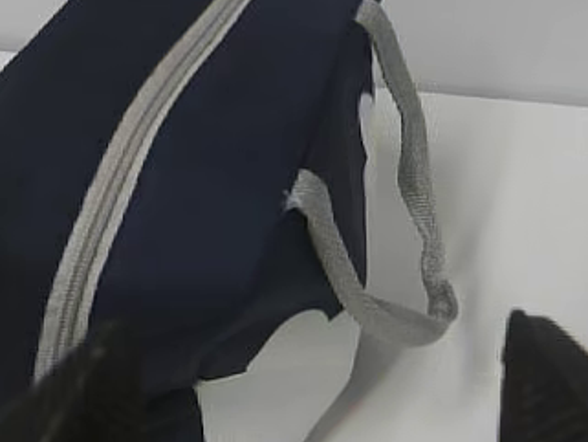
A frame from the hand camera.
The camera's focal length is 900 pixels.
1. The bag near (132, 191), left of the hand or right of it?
left
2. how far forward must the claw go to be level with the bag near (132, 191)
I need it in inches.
~7.2 inches
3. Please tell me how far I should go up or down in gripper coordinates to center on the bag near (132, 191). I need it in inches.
2.1 inches down
